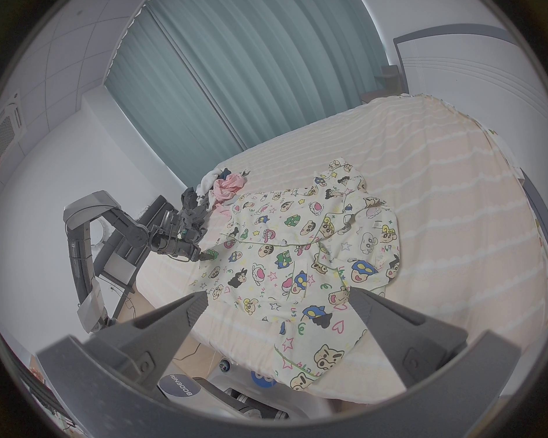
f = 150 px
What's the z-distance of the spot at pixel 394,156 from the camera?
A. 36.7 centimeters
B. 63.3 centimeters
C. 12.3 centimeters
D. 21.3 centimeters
A. 36.7 centimeters
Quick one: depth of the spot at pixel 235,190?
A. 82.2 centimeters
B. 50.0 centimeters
A. 82.2 centimeters
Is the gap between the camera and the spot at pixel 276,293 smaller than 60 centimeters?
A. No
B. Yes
B. Yes
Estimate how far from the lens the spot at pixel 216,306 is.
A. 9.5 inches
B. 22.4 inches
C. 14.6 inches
C. 14.6 inches
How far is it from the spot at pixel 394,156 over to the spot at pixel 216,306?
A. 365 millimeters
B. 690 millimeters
B. 690 millimeters
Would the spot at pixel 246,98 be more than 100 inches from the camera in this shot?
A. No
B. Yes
A. No
